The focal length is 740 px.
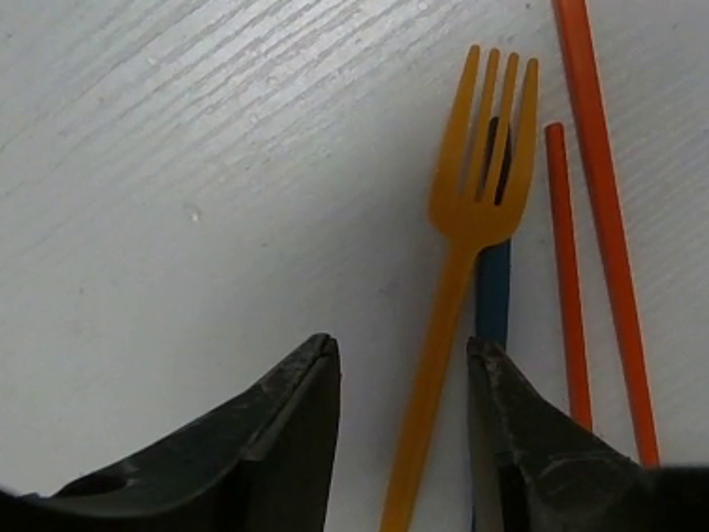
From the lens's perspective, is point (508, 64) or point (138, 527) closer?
point (138, 527)

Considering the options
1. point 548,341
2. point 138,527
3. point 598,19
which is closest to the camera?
point 138,527

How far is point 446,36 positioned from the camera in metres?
0.177

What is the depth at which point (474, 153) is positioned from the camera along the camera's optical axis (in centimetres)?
18.0

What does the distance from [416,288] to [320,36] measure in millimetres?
67

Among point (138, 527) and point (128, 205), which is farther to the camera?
point (128, 205)

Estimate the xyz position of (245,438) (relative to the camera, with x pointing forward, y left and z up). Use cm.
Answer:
(9.4, 1.3, -2.2)

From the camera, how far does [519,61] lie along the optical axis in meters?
0.177

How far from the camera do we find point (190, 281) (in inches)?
7.78

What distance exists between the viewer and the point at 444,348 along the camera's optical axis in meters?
0.197

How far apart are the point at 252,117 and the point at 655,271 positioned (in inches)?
4.38

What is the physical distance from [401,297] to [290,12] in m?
0.076

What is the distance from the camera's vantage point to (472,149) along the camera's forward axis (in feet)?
0.592

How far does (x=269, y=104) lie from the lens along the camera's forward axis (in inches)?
7.26

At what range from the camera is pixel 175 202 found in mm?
192

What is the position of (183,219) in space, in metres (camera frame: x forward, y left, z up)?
(0.193, 0.043, 0.012)

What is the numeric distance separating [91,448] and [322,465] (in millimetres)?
95

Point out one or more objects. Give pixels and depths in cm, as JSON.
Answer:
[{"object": "blue knife", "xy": [493, 307], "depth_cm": 19.2}, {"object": "orange fork", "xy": [478, 217], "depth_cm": 18.0}]
